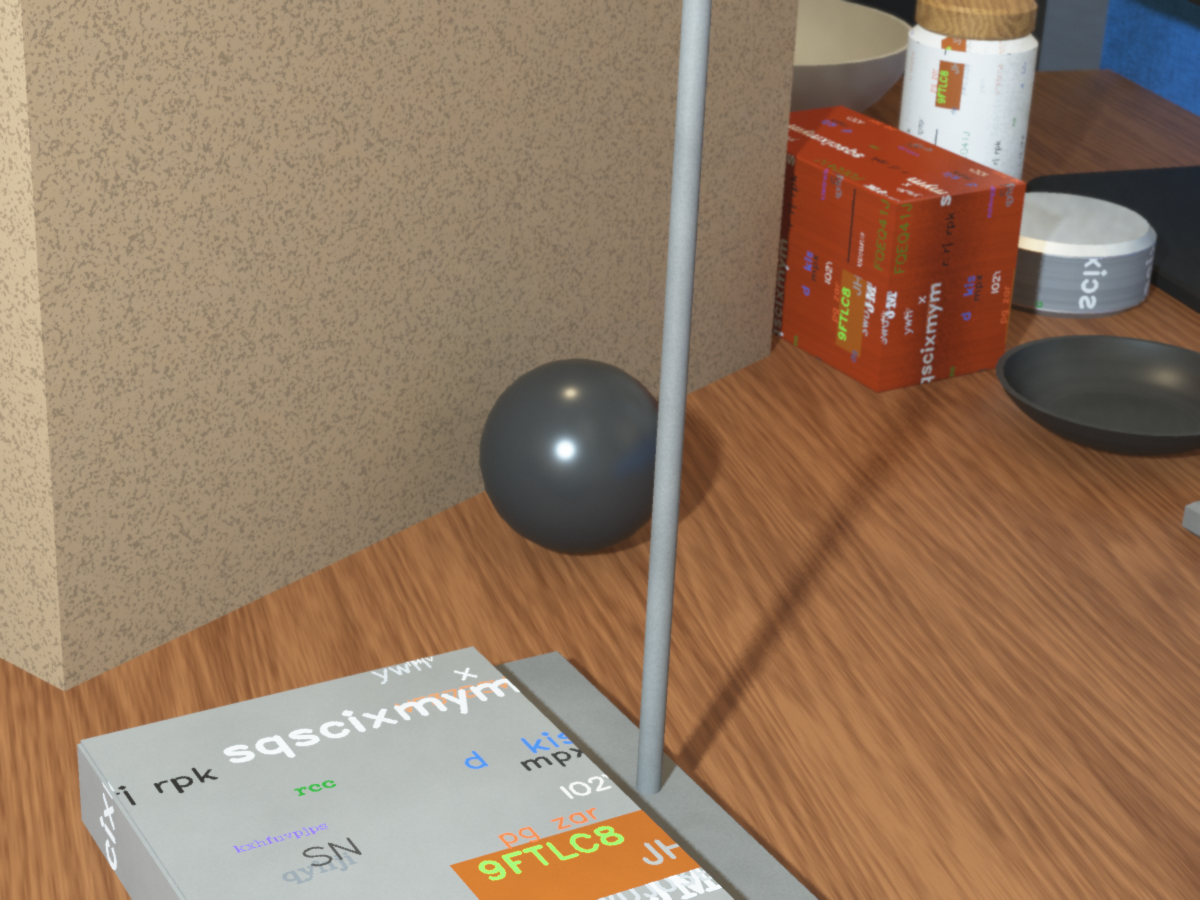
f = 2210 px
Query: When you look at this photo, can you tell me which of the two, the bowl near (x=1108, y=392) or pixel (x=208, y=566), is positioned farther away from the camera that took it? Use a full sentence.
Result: Measured from the camera, the farther of the bowl near (x=1108, y=392) and pixel (x=208, y=566) is the bowl near (x=1108, y=392).
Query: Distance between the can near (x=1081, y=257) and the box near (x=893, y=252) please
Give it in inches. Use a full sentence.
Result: The can near (x=1081, y=257) and the box near (x=893, y=252) sit about 5.5 in from each other.
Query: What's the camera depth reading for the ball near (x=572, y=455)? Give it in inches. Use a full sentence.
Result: Looking through the camera, the ball near (x=572, y=455) is about 28.6 in away.
